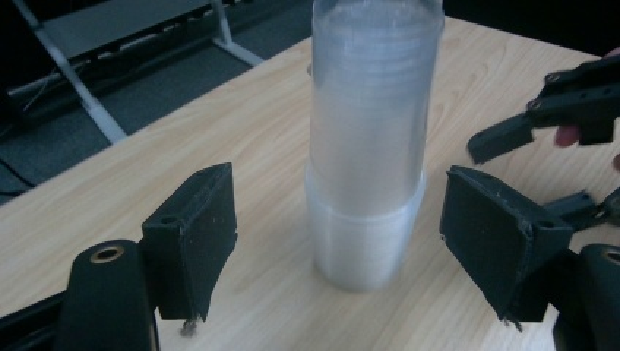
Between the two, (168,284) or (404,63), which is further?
(404,63)

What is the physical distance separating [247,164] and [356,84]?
0.748ft

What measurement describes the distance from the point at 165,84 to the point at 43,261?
1454mm

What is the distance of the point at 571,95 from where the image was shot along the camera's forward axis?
0.192 m

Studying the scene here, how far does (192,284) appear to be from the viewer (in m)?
0.070

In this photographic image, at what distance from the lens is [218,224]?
8.6 centimetres

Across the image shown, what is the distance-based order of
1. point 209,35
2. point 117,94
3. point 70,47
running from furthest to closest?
1. point 209,35
2. point 117,94
3. point 70,47

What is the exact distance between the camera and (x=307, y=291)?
0.240 metres

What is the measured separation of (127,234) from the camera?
0.286 m

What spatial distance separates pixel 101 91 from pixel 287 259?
1.706 m

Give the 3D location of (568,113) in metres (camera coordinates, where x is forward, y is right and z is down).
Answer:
(0.189, 0.157, -0.037)

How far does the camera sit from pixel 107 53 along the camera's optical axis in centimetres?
175.4

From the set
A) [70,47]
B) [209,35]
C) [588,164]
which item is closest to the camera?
[588,164]

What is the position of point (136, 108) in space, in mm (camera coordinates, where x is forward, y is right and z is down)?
(1431, -780, -300)

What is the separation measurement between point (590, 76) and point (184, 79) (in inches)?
64.21

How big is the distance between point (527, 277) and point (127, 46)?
7.187 feet

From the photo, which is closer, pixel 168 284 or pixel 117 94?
pixel 168 284

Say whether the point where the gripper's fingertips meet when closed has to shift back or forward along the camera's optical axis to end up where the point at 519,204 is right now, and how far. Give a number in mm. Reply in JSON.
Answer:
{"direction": "back", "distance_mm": 38}

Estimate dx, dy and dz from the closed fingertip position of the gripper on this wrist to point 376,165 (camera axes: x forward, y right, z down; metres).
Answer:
(0.034, 0.021, -0.011)

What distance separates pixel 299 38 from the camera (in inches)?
68.80

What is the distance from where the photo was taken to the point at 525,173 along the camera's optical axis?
300 millimetres

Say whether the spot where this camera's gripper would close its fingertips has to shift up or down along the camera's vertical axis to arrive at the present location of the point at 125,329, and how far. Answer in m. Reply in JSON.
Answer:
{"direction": "down", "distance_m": 0.017}

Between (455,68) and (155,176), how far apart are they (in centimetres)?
40.1

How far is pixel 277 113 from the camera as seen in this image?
390 millimetres

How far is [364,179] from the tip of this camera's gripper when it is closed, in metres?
0.043

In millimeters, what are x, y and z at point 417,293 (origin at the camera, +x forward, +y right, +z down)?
(233, 81, 87)

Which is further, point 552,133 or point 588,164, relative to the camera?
point 552,133
